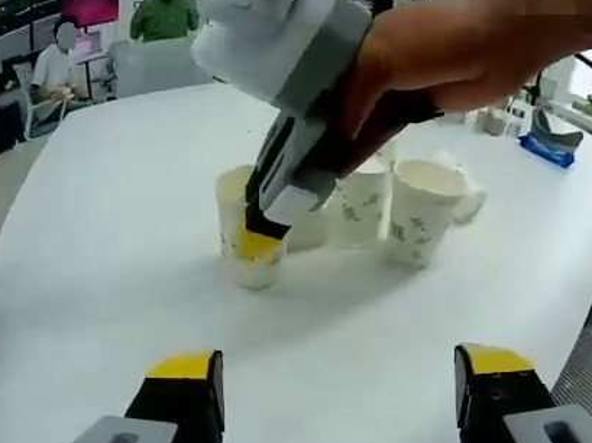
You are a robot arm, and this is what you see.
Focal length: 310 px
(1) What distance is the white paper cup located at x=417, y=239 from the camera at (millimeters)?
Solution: Estimated at 287 mm.
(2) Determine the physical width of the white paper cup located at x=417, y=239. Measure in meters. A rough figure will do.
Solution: Around 0.06 m, I'd say.
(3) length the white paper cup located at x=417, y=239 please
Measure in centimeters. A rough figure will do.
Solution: It measures roughly 11 cm.
